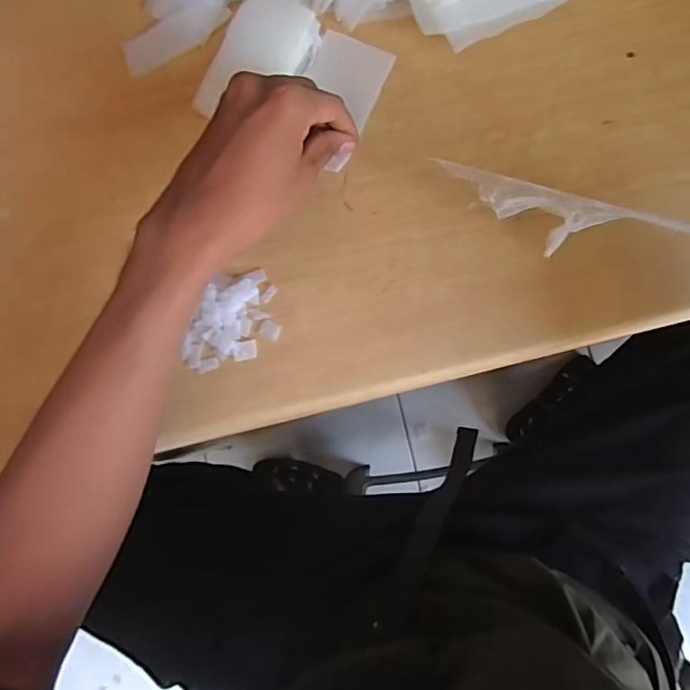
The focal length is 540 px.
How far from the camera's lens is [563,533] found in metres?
0.48

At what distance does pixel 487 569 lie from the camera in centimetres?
45.6

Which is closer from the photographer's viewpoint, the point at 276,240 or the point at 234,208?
the point at 234,208

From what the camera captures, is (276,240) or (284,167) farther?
(276,240)

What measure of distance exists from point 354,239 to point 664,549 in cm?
42.1

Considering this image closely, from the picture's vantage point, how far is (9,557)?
0.29 m

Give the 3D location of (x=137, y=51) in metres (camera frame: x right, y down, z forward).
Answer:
(-0.144, -0.216, 0.420)

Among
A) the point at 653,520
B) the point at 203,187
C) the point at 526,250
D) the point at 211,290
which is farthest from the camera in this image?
the point at 653,520

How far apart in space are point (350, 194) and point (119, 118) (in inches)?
6.90

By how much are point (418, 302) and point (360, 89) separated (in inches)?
6.25

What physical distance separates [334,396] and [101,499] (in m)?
0.14

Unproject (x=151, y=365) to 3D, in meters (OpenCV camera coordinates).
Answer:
(-0.097, 0.009, 0.310)

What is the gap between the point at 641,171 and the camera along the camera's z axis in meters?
0.34

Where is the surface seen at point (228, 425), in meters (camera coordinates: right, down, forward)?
(-0.070, 0.051, 0.373)

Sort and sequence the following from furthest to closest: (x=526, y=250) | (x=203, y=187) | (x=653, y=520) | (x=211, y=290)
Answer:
1. (x=653, y=520)
2. (x=211, y=290)
3. (x=526, y=250)
4. (x=203, y=187)

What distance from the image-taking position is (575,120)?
0.35 meters

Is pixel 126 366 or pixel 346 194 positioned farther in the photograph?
pixel 346 194

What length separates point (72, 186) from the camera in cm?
40.9

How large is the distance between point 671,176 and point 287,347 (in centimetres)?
28.7

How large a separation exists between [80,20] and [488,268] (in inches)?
13.78

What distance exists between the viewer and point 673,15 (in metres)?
0.35

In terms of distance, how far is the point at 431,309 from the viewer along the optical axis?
0.36m

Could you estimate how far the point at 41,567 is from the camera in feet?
1.00
